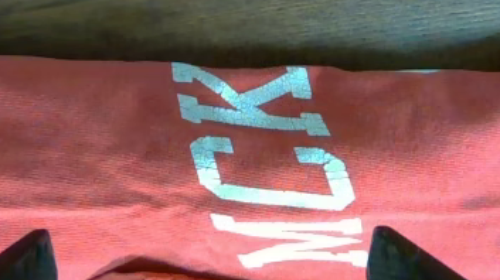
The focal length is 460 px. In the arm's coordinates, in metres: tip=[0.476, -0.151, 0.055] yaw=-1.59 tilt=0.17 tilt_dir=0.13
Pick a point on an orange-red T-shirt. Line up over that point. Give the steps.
Orange-red T-shirt: pixel (208, 181)
Where the gripper would land: (215, 187)
Error right in the image ≈ -0.001 m
Error up in the image ≈ 0.002 m
Image right, in the arm's axes = (cos(yaw), sin(yaw)) = (cos(-1.59), sin(-1.59)) = (-0.019, -1.000)
Image up, in the arm's axes = (-sin(yaw), cos(yaw)) = (1.000, -0.019)
Move = error right × image right + error up × image up = -0.001 × (-0.019, -1.000) + 0.002 × (1.000, -0.019) = (0.002, 0.001) m
New position = tip + move = (0.476, -0.151) + (0.002, 0.001) = (0.478, -0.150) m
Length of the move = √(0.002² + 0.001²) = 0.002 m
Already lined up (within 0.02 m)? 0.002 < 0.02, so yes
